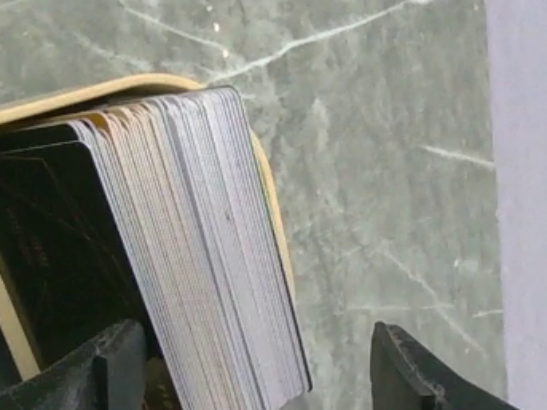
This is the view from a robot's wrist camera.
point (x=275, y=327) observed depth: 17.9 centimetres
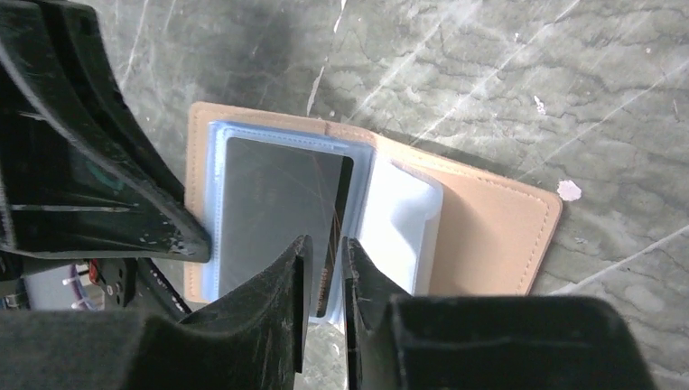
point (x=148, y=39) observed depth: 27.8 centimetres
